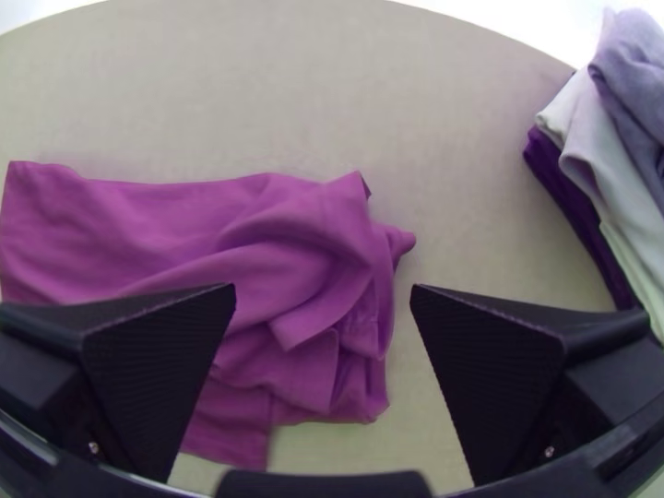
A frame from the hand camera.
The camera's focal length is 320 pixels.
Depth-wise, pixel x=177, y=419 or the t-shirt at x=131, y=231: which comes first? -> pixel x=177, y=419
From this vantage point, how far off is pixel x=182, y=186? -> 0.195 meters
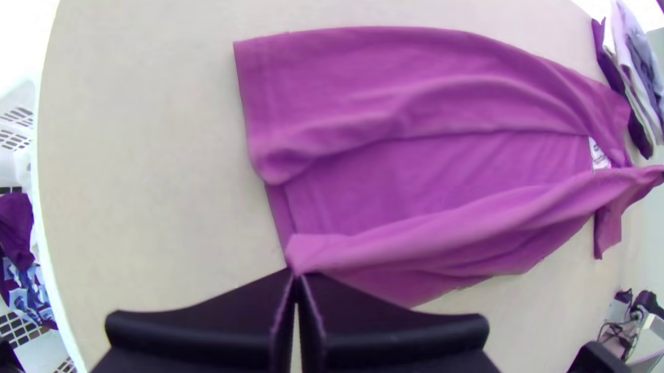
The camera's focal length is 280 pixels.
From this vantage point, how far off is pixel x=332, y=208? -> 0.196 meters
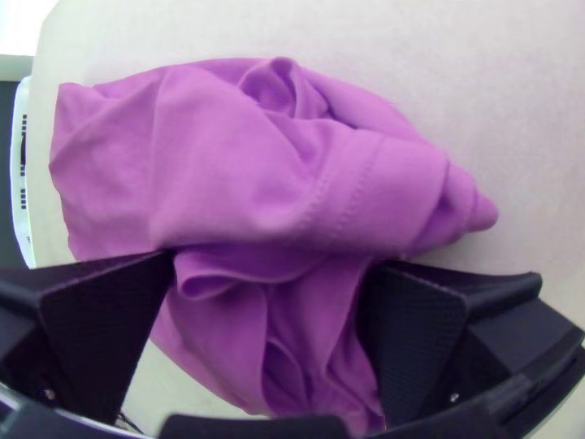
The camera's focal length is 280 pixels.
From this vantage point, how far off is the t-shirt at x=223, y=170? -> 0.077 meters
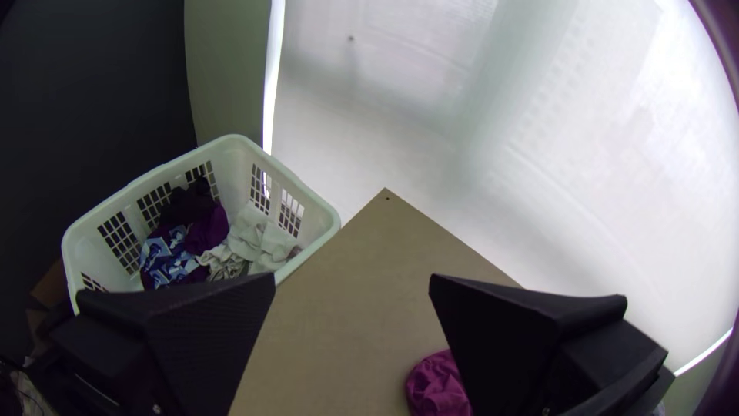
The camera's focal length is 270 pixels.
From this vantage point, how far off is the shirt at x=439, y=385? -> 0.318 meters
